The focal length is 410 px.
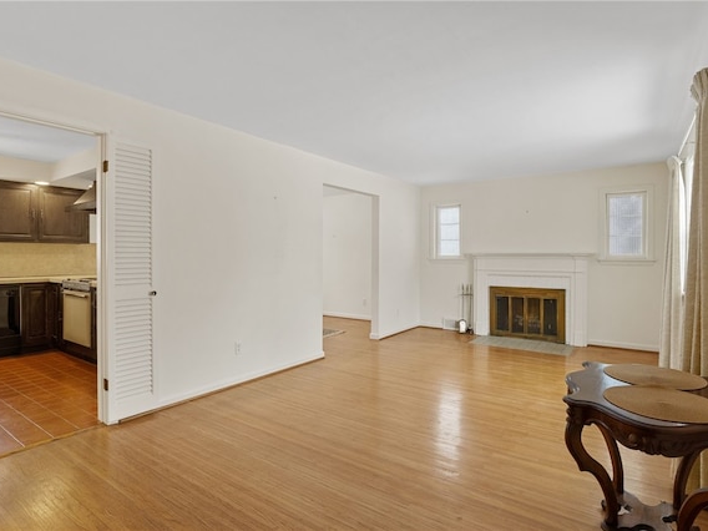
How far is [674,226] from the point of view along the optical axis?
3677 millimetres

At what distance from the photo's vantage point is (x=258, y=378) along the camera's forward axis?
14.0 ft

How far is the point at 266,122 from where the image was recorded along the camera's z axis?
3.82 meters

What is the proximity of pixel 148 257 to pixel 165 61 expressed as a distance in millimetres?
1500

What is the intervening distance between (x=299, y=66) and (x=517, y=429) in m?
3.00

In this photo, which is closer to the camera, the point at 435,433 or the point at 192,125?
the point at 435,433

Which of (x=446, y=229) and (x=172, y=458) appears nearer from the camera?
(x=172, y=458)

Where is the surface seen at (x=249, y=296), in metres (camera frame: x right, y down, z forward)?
(-1.07, 0.31, 4.21)

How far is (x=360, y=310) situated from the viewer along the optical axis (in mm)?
8405

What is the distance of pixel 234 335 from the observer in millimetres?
4070

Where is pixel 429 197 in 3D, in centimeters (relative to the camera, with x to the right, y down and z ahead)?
(136, -122, 728)

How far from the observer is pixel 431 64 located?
2632mm

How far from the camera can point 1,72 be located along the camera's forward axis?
2.59 metres

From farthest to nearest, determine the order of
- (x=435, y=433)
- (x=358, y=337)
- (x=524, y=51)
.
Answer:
(x=358, y=337)
(x=435, y=433)
(x=524, y=51)

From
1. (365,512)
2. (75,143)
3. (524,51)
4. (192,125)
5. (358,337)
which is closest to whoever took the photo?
(365,512)

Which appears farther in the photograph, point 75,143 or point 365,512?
point 75,143

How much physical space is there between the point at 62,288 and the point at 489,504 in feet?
18.6

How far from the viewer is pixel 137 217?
328 cm

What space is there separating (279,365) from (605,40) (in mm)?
4006

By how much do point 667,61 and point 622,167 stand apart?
3457 millimetres

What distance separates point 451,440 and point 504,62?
255 cm

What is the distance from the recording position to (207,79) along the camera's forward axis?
2909 mm

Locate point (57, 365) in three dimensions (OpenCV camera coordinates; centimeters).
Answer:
(-347, 118, 485)
